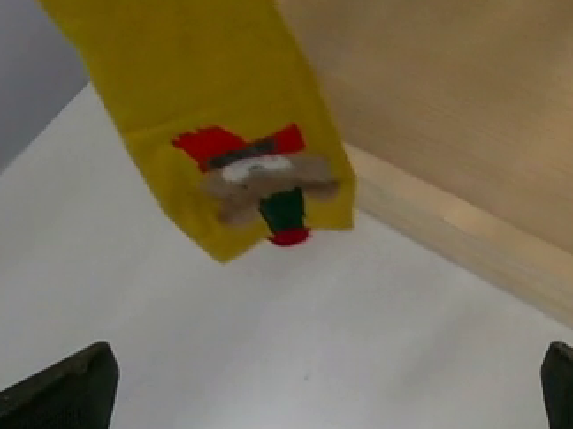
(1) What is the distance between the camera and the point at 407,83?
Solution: It's about 48.7 centimeters away.
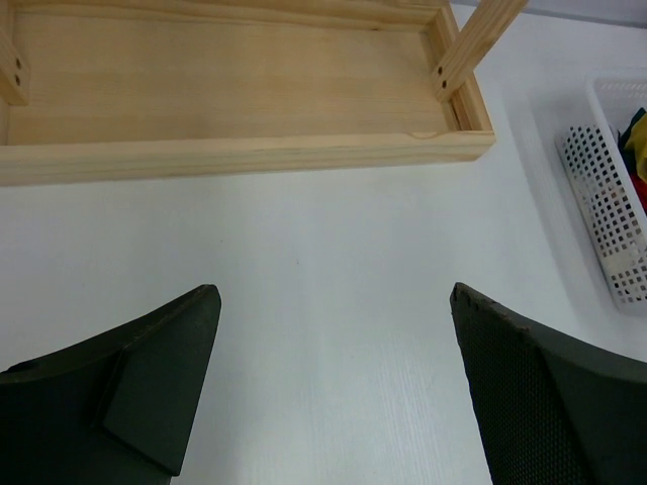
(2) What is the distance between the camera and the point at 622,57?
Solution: It's about 70.4 centimeters away.
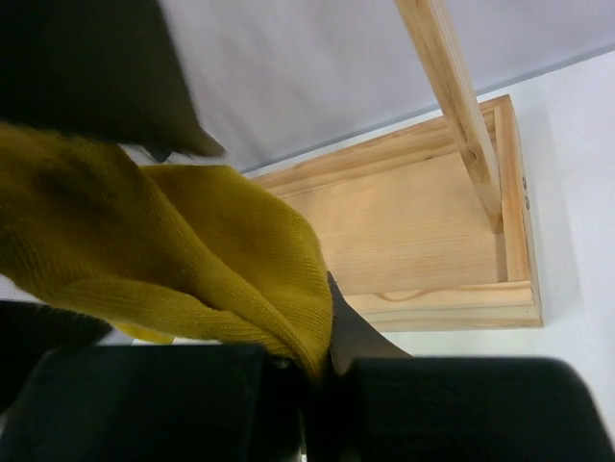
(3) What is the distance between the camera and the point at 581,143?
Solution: It's about 37.0 centimeters away.
